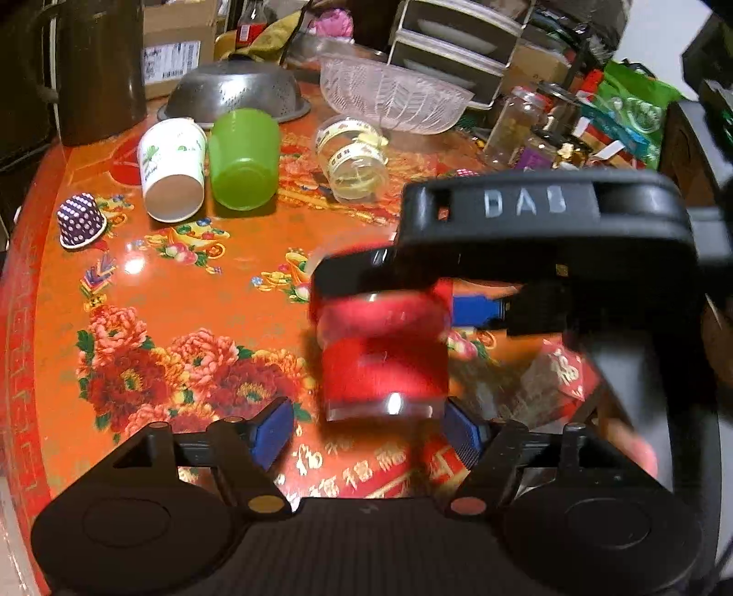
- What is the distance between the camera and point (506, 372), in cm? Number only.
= 24.3
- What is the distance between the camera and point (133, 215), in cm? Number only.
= 24.8
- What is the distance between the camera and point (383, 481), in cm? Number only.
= 17.5
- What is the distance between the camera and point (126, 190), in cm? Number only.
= 26.9
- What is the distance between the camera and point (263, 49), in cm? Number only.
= 46.5
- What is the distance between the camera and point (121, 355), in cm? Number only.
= 17.5
